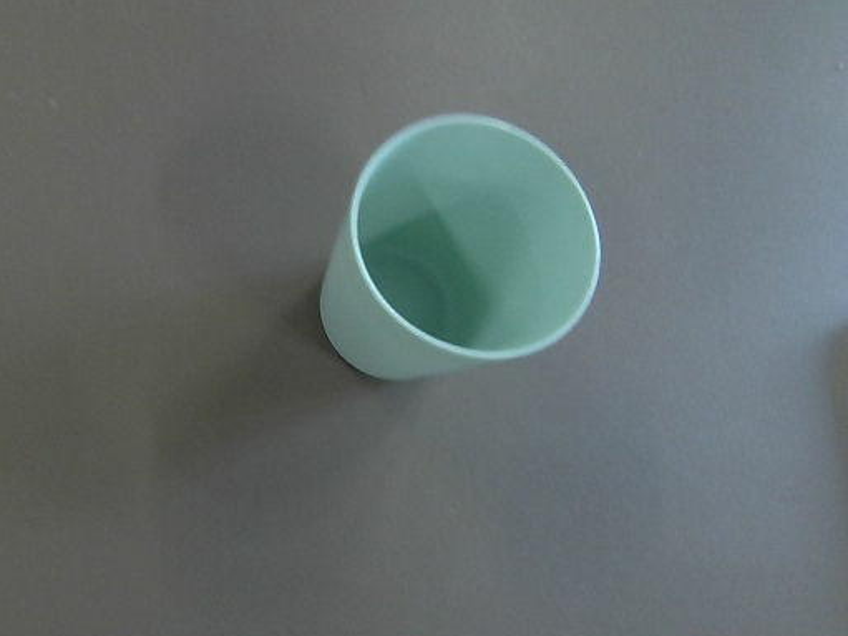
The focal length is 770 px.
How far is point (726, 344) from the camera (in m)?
0.33
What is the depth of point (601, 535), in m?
0.30
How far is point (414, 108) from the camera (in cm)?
31.9
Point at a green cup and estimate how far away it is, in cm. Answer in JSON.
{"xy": [467, 261], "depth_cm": 28.6}
